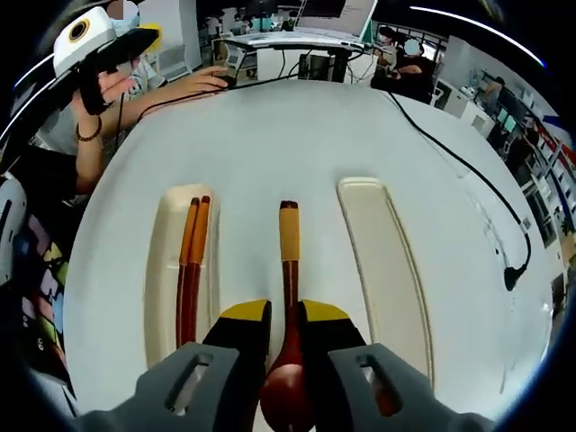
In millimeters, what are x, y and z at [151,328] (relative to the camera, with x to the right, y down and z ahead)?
(-97, 82, 94)

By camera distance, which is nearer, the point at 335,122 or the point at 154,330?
the point at 154,330

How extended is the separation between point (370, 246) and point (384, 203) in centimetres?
5.2

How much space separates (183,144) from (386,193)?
0.849 ft

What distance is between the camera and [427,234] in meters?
0.153

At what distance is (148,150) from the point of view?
217 mm

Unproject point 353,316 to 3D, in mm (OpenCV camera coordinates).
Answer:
(48, 72, 116)

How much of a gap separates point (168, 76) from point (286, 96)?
99.57 inches

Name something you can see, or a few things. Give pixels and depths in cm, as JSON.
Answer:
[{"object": "chopsticks", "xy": [189, 265], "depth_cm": 12.6}, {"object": "white tabletop", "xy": [270, 135], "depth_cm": 22.7}]

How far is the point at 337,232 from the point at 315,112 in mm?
215

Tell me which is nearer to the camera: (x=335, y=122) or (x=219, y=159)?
(x=219, y=159)

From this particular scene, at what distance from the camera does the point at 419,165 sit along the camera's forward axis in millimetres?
214

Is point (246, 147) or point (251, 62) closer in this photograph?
point (246, 147)

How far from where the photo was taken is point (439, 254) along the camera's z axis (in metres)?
0.141

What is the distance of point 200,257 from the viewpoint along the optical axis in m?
0.132

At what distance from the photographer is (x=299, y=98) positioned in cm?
30.2

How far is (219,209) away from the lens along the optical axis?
163 millimetres

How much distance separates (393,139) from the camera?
24.5cm
